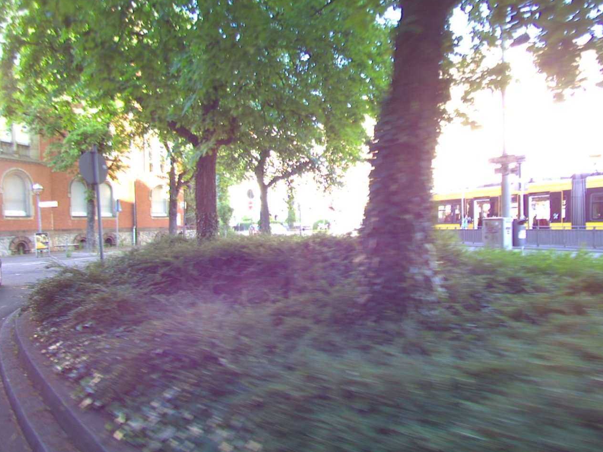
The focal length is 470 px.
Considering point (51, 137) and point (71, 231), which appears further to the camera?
point (71, 231)

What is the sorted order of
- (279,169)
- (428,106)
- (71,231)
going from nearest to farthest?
(428,106) → (279,169) → (71,231)

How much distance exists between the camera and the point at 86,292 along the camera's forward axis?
241 inches

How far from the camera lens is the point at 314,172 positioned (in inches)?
929

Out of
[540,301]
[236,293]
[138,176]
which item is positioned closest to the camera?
[540,301]

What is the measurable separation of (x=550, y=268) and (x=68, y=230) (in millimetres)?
30910

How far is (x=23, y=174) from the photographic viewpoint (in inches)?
1120

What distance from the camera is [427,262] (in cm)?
429

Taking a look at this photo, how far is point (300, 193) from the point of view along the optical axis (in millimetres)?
24175

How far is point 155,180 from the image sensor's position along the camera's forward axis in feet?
123

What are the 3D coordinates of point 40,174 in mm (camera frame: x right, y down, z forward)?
(-15384, -2943, 29469)

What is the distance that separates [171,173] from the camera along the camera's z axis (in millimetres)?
33921

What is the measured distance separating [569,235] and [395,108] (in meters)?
19.1

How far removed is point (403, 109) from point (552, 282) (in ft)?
9.32

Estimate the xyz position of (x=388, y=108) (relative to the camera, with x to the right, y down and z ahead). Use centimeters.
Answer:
(83, -109, 446)

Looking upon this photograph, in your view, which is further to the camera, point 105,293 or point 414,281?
point 105,293

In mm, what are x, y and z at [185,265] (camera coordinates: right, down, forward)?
(-1658, 561, 7013)

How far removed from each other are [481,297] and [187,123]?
746 cm

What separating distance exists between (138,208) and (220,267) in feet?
100

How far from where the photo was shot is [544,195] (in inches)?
944

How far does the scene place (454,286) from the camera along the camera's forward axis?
472cm

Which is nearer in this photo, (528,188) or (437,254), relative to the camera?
(437,254)

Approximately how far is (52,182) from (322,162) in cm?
1803
